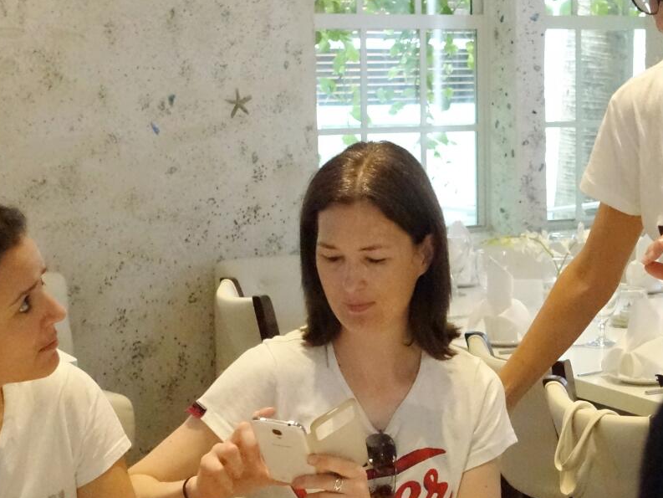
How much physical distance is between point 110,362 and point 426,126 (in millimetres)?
1795

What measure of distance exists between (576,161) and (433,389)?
4.18 meters

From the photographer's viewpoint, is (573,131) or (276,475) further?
(573,131)

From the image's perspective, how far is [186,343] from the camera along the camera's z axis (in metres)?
5.36

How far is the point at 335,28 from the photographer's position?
5761 mm

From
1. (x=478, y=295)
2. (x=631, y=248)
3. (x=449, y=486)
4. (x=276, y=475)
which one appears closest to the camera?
(x=276, y=475)

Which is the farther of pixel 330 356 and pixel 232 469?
pixel 330 356

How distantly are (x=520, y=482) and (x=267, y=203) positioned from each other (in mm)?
2556

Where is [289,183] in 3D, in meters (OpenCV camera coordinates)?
(-0.17, -0.27, 5.47)

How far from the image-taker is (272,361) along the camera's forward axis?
2.28 meters

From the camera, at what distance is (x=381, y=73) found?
5.89m

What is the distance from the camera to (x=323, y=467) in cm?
177

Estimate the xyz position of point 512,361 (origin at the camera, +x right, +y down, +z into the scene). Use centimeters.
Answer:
(35, 22, 255)

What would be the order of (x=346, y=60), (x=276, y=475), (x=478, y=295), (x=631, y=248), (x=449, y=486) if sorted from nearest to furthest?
(x=276, y=475) → (x=449, y=486) → (x=631, y=248) → (x=478, y=295) → (x=346, y=60)

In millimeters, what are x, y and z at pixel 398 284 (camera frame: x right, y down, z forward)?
(113, 61, 2231)

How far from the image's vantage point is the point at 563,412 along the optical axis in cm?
228

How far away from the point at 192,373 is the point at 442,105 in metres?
1.70

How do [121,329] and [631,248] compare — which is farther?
[121,329]

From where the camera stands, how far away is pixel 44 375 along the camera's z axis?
6.48 feet

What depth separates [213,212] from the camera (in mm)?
5335

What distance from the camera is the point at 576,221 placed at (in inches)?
245

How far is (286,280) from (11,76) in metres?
1.30

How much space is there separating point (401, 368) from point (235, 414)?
0.30 metres
